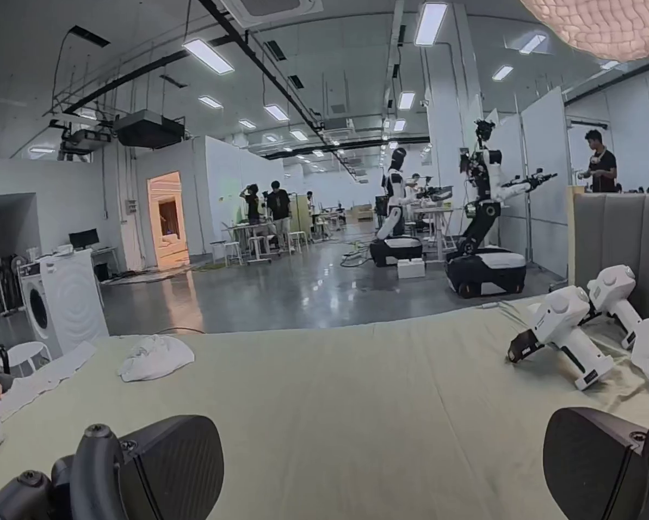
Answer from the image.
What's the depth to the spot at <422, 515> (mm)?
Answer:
279 millimeters
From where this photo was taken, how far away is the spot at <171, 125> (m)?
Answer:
6.297 meters
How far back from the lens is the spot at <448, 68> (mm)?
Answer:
5059 millimeters
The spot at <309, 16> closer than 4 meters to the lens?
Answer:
nope
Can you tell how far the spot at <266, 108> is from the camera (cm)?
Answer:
693.7 centimeters
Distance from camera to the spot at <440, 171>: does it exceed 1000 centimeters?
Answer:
nope
